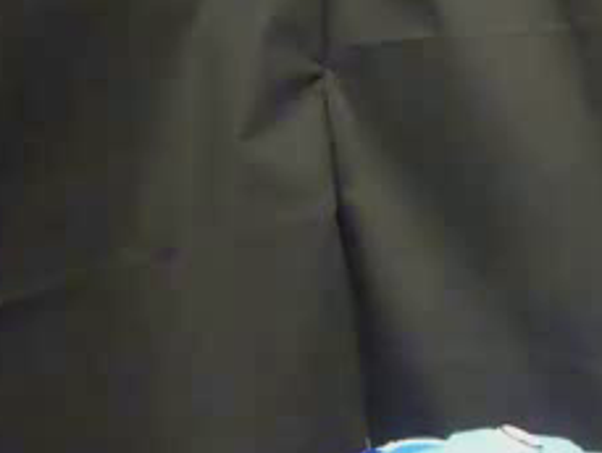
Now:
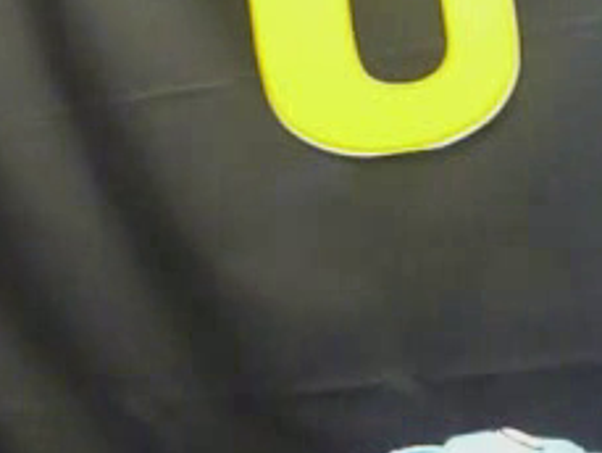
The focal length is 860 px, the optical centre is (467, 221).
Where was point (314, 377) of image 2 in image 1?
out of view
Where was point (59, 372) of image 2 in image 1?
[516, 325]
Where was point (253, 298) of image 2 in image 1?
out of view
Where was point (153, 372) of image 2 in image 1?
out of view
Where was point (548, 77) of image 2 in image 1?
out of view
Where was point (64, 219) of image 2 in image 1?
[554, 153]
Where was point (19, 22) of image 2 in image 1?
out of view
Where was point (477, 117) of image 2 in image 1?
out of view
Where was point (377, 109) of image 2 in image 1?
out of view
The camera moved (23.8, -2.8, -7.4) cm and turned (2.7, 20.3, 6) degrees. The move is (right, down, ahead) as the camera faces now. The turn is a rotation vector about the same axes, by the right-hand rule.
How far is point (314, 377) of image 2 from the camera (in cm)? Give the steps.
Match in image 1: out of view, so can't triangulate
Estimated depth ≈ 94.2 cm
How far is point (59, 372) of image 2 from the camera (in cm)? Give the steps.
Match in image 1: (516, 325)
Lens distortion: too large to triangulate
Estimated depth ≈ 92.6 cm
